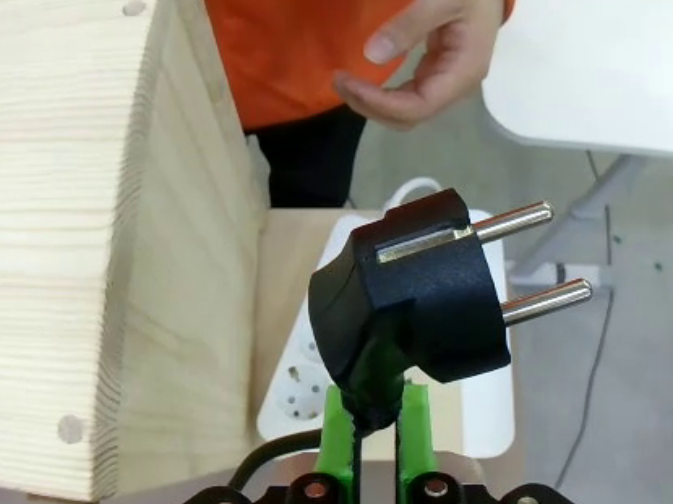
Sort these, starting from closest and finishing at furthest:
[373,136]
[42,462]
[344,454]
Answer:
[344,454]
[42,462]
[373,136]

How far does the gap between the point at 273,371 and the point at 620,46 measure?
0.534 m

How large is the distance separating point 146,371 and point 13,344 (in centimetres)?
5.0

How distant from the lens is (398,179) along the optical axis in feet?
4.983

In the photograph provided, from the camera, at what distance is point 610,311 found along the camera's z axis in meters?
1.400

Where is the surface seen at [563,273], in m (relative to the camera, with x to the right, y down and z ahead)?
(0.569, 0.052, 1.401)

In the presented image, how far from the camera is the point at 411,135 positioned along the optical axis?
156.1 cm

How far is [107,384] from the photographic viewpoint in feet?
0.511

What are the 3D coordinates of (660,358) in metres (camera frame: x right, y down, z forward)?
(0.844, 0.278, 1.354)

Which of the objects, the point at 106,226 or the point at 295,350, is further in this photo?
the point at 295,350

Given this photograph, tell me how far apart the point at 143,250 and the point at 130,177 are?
2.6 cm

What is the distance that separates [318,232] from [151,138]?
28.5cm

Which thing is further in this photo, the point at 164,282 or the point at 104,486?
the point at 164,282

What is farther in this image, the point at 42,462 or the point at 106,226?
the point at 106,226

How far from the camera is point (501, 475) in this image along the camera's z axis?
0.455 meters

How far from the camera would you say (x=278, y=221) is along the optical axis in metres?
0.474

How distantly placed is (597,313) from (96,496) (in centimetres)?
145.8

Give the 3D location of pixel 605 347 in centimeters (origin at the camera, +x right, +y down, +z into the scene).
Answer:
(68.2, 24.2, 137.1)

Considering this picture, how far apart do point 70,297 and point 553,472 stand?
1372 mm

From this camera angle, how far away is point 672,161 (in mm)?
1540

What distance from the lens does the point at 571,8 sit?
0.623 meters

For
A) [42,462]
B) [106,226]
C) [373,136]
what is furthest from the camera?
[373,136]

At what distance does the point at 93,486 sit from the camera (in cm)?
14.2
